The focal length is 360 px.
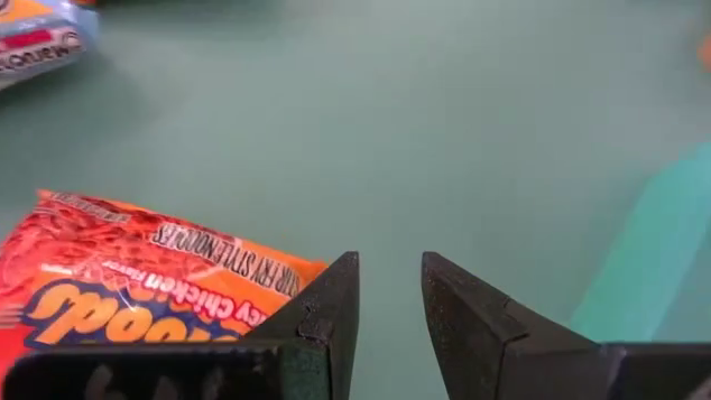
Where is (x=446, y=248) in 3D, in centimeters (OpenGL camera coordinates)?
(5.6, -2.9, -22.0)

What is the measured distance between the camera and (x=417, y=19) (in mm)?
270

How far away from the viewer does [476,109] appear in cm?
25.4

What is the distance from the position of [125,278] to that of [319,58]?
0.582 feet

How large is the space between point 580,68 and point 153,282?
31.9 centimetres

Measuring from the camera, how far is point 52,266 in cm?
14.3

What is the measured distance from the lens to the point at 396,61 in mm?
257

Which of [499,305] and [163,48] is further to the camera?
[163,48]

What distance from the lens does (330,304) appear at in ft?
0.23

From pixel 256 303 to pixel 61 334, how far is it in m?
0.07

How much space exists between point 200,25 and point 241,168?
108 mm

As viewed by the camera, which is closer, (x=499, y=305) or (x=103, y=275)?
(x=499, y=305)

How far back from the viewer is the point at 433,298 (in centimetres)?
9.2

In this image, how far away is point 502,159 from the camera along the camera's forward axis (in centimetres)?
24.4

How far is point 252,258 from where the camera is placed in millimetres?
182

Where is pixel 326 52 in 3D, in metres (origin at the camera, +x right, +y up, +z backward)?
(-0.020, 0.102, -0.251)

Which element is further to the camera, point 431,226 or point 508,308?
point 431,226

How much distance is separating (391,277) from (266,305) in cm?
7.6

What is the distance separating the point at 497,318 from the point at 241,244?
0.481 feet

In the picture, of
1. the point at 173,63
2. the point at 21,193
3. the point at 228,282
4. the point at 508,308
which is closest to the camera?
the point at 508,308

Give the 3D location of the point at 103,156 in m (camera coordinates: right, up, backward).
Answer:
(-0.146, 0.025, -0.210)

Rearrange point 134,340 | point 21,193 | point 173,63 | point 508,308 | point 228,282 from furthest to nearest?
1. point 173,63
2. point 21,193
3. point 228,282
4. point 134,340
5. point 508,308

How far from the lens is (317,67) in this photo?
0.25 metres
